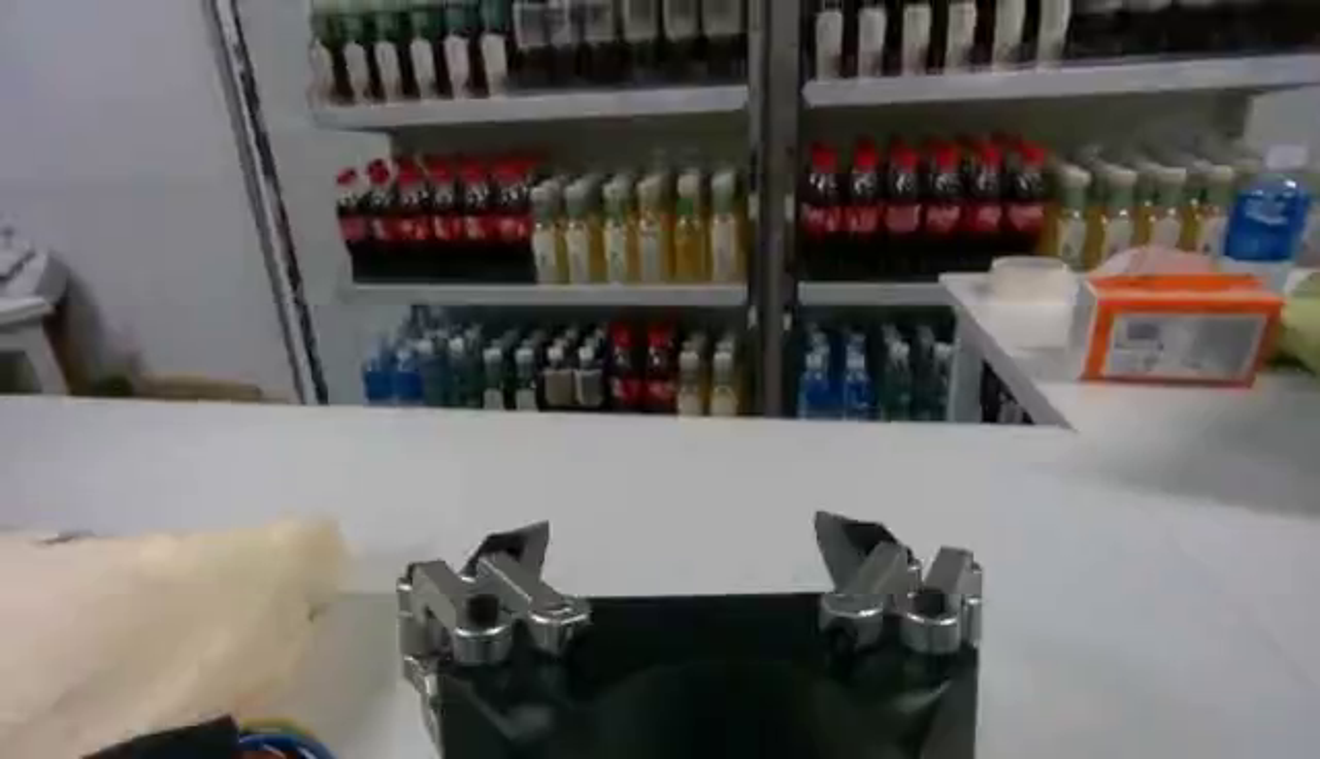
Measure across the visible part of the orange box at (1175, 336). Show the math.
Physical span ≈ 10.3 cm
Edges: (1175, 275), (1175, 382)
Apparent span = 382 - 275 = 107 px
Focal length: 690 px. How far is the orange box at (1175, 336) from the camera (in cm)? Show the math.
Depth = focal length * physical span / apparent span = 690 * 10.3 / 107 = 66.4 cm
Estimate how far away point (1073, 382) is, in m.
0.675
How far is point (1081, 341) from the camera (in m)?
0.678
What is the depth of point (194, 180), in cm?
213.6
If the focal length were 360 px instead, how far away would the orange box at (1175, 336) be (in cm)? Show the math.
Depth = focal length * physical span / apparent span = 360 * 10.3 / 107 = 34.7 cm
